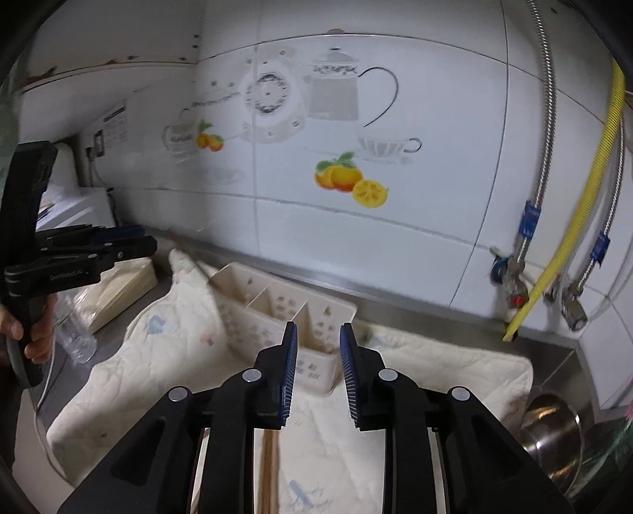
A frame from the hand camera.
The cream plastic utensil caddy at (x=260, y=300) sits 337 millimeters from the camera.
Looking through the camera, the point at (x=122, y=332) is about 388 millimeters away.
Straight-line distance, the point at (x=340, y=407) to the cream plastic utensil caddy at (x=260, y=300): 196 millimeters.
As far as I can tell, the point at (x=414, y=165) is 259 millimeters from the camera.
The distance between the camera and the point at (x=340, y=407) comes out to 313 millimeters.
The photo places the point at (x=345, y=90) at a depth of 238 millimeters.
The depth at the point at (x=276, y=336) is 278 millimeters.
